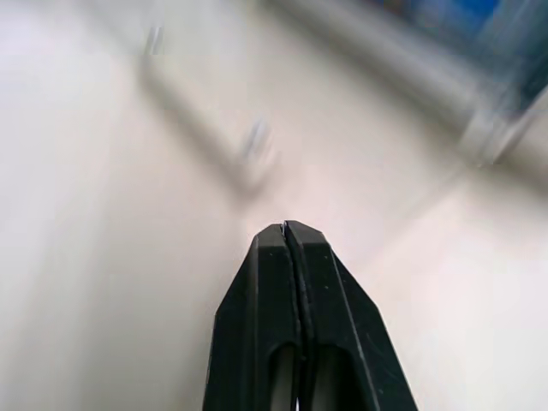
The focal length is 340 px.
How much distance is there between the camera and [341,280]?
0.068 metres

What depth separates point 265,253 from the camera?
0.072m

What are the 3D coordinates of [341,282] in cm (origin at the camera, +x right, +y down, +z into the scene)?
(1.4, 1.5, 6.7)

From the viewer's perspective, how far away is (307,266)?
0.222 feet

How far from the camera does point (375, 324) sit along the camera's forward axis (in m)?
0.061

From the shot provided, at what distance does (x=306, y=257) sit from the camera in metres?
0.070

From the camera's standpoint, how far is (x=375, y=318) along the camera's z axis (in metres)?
0.062

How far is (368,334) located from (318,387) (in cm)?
1.3

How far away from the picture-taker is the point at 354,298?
0.065 metres

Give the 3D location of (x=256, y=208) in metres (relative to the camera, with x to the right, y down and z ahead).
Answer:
(-0.007, 0.002, 0.171)

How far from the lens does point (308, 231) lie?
3.24 inches

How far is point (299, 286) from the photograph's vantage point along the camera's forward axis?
65mm

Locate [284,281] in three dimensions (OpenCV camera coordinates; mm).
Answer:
(3, 15, 66)
